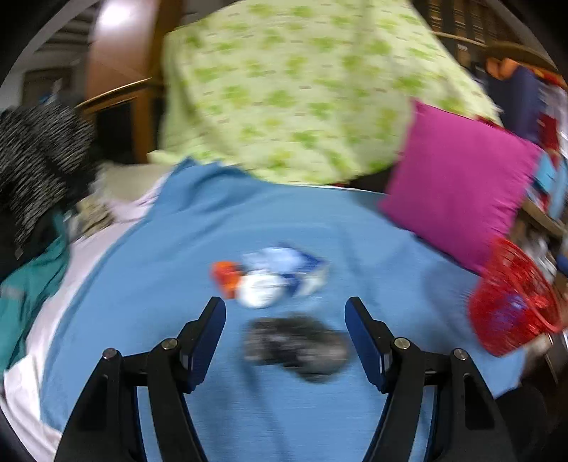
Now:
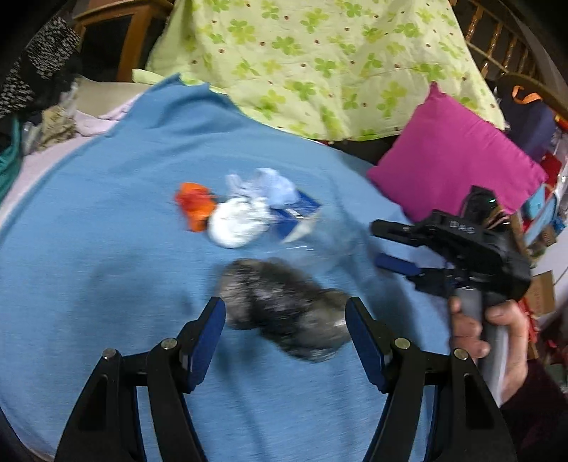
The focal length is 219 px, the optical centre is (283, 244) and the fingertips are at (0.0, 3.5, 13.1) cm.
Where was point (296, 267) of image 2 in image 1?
[308, 315]
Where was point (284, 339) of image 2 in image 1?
[301, 369]
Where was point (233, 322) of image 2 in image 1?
[259, 360]
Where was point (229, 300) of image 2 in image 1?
[255, 346]
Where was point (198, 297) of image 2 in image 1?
[232, 347]
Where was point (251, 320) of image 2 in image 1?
[274, 358]
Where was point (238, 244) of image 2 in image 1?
[263, 305]
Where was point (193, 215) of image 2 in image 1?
[227, 287]
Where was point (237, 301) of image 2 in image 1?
[261, 346]
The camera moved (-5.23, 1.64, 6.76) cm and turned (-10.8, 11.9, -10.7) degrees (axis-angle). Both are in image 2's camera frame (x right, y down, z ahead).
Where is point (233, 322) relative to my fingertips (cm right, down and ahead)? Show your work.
Match in image 1: (259, 360)
Lens distortion: too large to triangulate
Depth by eye ≈ 16.0 cm
Right of the camera ≈ -4.0 cm
Down from the camera ≈ 6.1 cm
Offset = (right, down, depth) - fingertips = (-4.0, 6.1, 16.0) - (0.0, 3.5, 13.1) = (-4.0, 2.6, 2.9) cm
Between the fingers? no
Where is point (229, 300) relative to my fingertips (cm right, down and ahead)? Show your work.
Match in image 1: (255, 346)
Lens distortion: too large to triangulate
Depth by eye ≈ 15.7 cm
Right of the camera ≈ -4.1 cm
Down from the camera ≈ 4.2 cm
Offset = (right, down, depth) - fingertips = (-4.1, 4.2, 15.7) - (0.0, 3.5, 13.1) = (-4.1, 0.7, 2.6) cm
Between the fingers? no
